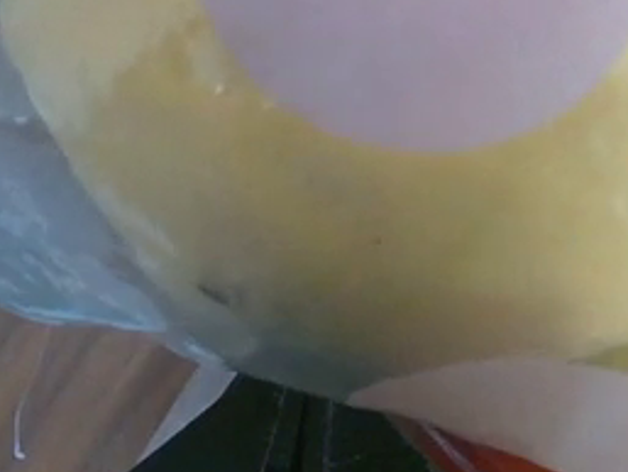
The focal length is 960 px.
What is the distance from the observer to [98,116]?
9.9 cm

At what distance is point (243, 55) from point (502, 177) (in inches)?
1.10

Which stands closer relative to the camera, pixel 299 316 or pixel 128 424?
pixel 299 316

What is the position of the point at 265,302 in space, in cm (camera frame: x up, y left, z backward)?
(-0.7, 0.5, -10.5)

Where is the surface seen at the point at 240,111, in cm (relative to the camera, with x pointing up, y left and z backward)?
(1.2, 0.7, -9.4)

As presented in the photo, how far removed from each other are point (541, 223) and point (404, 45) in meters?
0.023

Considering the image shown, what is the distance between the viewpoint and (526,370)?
0.106 meters

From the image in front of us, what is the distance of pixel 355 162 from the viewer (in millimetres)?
94

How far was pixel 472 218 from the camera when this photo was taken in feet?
0.312

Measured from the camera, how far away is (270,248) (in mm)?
101

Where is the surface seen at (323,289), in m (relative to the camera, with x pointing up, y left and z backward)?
(-0.006, -0.001, -0.102)

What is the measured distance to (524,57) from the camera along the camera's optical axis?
3.49 inches

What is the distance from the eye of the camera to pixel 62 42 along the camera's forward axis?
0.319ft

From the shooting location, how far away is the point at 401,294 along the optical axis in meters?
0.101

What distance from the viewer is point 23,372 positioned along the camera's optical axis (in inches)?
6.66

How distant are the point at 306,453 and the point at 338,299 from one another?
0.017 metres

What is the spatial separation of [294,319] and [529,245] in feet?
0.088

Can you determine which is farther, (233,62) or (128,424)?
(128,424)

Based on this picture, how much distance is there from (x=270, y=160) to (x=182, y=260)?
1.7 cm
